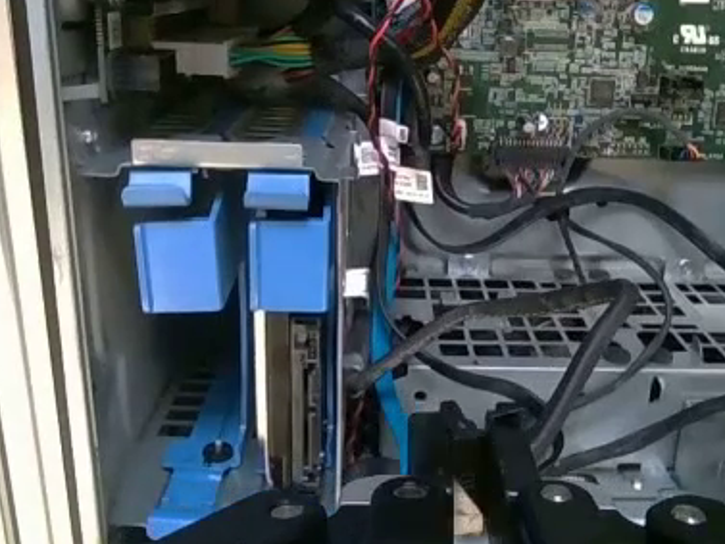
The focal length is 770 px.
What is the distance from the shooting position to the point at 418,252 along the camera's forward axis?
363 mm

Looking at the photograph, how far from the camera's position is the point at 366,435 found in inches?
10.72

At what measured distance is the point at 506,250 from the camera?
363mm

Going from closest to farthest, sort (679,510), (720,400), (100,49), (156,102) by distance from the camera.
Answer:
(679,510) < (100,49) < (156,102) < (720,400)

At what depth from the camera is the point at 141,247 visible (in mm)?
205

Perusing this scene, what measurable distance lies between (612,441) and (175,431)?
0.162m

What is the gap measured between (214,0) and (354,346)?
0.466 feet

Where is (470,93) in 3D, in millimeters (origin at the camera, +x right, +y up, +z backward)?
(46, 77, -321)

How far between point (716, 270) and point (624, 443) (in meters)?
0.122

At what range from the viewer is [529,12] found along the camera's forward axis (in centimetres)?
30.8

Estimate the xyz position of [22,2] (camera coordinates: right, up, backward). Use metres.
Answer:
(-0.077, 0.061, -0.171)

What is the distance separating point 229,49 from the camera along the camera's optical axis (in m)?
0.242

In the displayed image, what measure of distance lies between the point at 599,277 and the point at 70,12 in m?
0.260

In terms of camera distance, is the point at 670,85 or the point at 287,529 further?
the point at 670,85

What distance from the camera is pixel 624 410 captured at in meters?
0.288

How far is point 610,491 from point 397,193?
137mm

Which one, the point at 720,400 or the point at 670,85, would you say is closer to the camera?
the point at 720,400

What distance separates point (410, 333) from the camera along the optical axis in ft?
0.973

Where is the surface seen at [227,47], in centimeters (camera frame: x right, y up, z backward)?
(-4.3, 7.2, -24.0)

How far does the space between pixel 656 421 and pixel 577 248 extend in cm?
10.0

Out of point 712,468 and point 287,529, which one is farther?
point 712,468

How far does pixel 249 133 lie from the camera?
0.710ft

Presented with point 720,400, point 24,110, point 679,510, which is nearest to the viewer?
point 679,510
